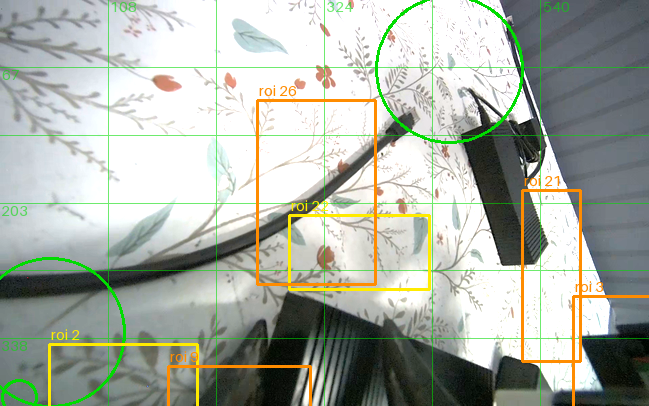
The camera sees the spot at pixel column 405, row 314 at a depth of 5.9 inches.
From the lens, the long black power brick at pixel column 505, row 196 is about 9.1 inches away.
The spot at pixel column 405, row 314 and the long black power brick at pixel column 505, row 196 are 6.7 inches apart.
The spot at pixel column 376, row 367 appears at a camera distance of 3.8 inches.
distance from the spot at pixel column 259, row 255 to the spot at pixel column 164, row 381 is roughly 2.0 inches
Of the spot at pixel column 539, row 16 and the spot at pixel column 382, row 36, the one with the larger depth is the spot at pixel column 539, row 16.
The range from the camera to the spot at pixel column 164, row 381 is 3.1 inches.
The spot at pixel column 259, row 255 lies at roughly 4.1 inches from the camera.
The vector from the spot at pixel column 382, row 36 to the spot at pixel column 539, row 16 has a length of 22.6 inches.
